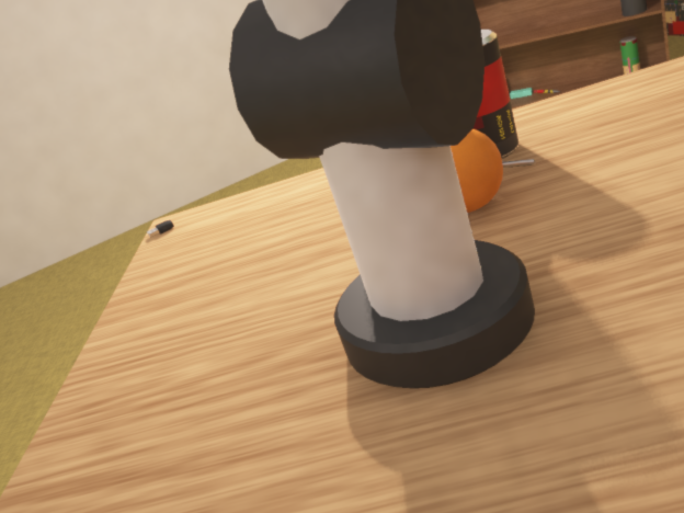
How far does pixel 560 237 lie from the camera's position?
535 mm

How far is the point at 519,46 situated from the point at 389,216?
236.9 centimetres

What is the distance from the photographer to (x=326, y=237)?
67.2 cm

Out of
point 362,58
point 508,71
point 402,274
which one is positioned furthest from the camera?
point 508,71

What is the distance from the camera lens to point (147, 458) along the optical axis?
0.453 meters

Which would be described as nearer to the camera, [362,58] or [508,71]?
[362,58]

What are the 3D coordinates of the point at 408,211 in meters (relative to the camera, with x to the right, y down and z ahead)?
(0.038, -0.026, 0.398)

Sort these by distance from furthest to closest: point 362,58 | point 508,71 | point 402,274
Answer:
point 508,71 > point 402,274 > point 362,58

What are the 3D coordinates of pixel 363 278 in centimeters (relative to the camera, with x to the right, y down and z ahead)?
(1.4, 1.5, 45.1)

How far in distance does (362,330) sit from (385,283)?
37 mm

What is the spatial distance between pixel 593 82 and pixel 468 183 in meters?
2.147

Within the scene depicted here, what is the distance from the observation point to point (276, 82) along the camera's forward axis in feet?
1.225

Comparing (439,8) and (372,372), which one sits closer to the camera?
(439,8)

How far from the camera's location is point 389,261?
1.366 ft

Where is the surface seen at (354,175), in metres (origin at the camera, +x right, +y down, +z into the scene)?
(0.007, -0.046, 0.393)

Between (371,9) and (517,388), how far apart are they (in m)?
0.226

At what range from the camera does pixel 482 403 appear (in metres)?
0.400

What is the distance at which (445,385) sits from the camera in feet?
1.393

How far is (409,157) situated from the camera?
0.385 m

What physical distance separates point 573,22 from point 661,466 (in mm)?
2363

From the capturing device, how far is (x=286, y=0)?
0.350 meters

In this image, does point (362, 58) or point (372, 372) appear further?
point (372, 372)

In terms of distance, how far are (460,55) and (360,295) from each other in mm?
179
